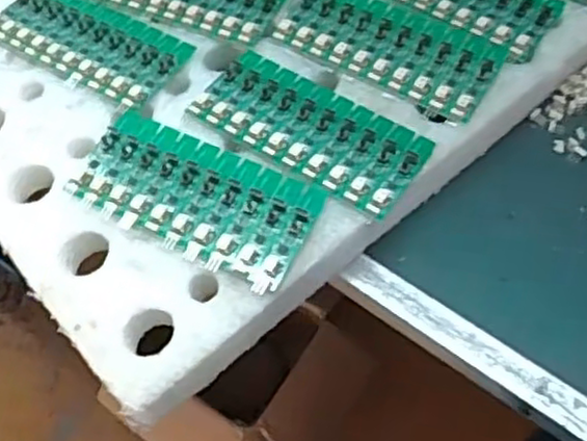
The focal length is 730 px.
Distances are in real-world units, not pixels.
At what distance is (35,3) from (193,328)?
26.7cm

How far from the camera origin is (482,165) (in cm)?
44.2

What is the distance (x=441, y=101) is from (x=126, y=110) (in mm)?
189

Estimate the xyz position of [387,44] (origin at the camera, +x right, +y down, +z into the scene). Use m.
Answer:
(0.059, -0.111, 0.449)

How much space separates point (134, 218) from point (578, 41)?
0.962ft

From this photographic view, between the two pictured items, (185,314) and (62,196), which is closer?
(185,314)

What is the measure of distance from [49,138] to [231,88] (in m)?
0.113

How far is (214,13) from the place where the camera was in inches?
18.63

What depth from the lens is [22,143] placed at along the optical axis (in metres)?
0.437

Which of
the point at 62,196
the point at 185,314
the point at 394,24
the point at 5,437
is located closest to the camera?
the point at 185,314

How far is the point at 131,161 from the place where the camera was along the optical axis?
1.368ft

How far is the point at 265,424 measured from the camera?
0.994m

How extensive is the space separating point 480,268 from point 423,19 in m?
0.165

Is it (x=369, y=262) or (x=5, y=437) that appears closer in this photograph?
(x=369, y=262)

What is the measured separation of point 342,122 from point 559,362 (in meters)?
0.175

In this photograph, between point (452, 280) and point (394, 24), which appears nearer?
point (452, 280)

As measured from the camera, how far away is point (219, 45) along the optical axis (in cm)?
46.3

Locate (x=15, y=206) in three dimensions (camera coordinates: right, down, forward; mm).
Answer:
(-159, -9, 421)

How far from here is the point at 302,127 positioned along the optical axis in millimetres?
422

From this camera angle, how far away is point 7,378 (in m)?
1.181

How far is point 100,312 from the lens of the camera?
38.0cm

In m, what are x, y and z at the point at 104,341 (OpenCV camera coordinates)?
(-0.094, 0.060, 0.370)

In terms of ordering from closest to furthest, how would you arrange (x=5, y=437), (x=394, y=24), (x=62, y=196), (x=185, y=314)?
(x=185, y=314) → (x=62, y=196) → (x=394, y=24) → (x=5, y=437)
